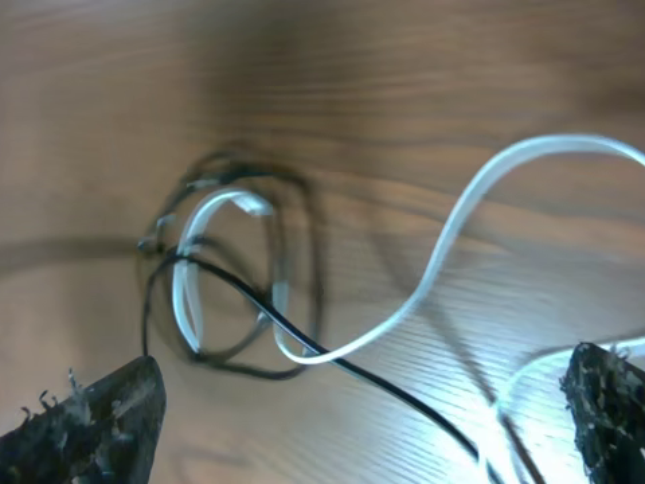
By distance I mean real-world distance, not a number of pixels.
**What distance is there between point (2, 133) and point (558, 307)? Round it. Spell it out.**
seventy-one centimetres

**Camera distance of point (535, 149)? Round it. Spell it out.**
nineteen centimetres

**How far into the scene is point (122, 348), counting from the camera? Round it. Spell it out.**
forty-four centimetres

